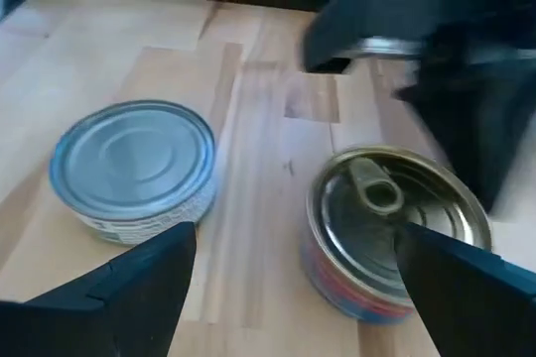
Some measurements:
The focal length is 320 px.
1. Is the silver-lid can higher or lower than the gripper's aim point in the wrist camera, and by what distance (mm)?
up 1 mm
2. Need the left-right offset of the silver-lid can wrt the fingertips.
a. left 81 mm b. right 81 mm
a
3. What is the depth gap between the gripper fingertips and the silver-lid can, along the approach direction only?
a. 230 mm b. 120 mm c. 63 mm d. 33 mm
c
